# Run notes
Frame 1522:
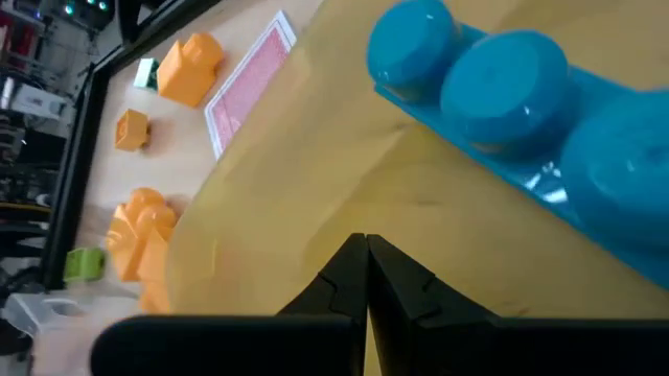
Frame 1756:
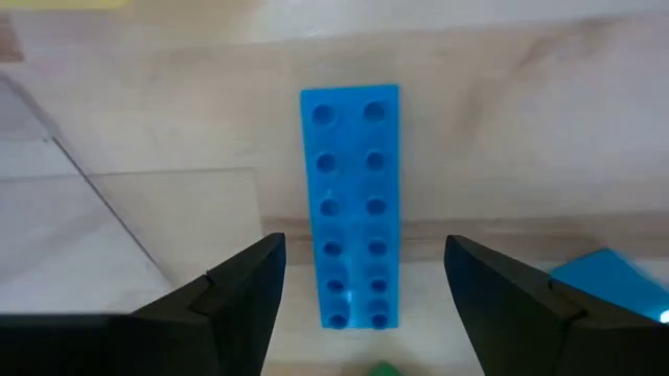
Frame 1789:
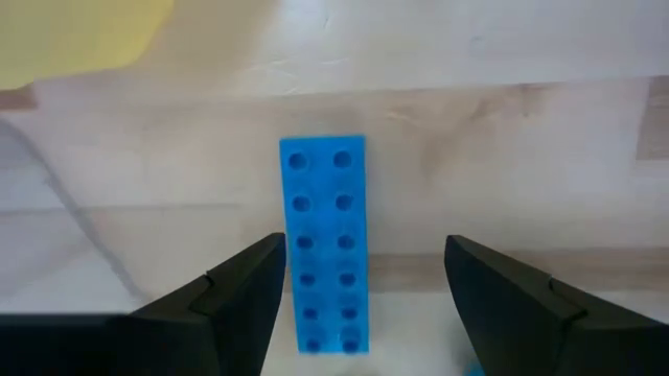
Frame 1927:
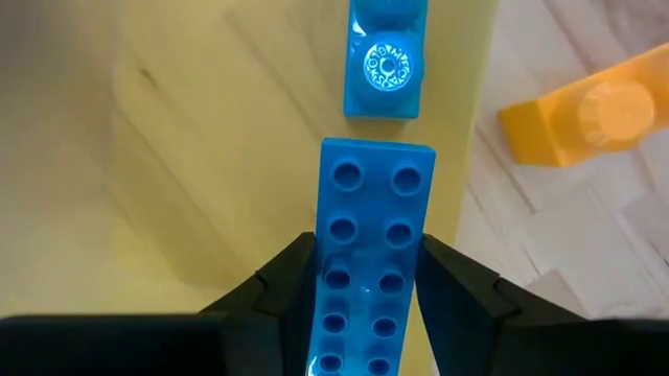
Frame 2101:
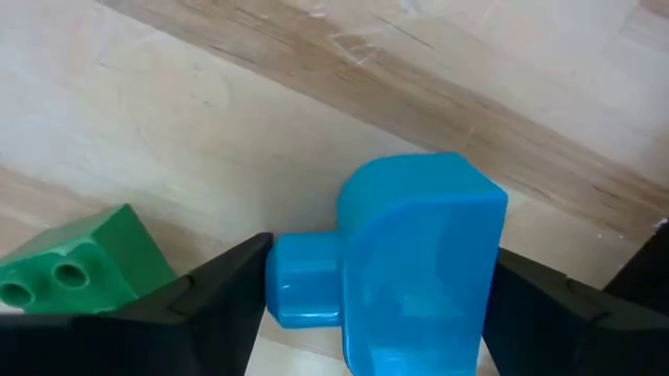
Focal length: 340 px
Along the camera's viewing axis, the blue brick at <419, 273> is 0.080 meters out.
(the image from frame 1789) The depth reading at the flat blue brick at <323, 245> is 0.134 meters.
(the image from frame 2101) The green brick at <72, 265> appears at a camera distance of 0.087 meters.
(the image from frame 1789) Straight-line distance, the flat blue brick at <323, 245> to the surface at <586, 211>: 0.107 meters.
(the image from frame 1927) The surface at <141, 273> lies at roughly 0.202 meters from the camera.
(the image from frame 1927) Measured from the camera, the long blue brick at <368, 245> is 0.097 meters away.
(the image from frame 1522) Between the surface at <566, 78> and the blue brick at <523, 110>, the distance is 0.010 meters.
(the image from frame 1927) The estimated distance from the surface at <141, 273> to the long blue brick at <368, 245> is 0.166 meters.
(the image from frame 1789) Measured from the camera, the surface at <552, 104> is 0.126 meters away.
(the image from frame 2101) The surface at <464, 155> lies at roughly 0.104 meters from the camera.
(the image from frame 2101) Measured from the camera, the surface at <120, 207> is 0.102 meters away.
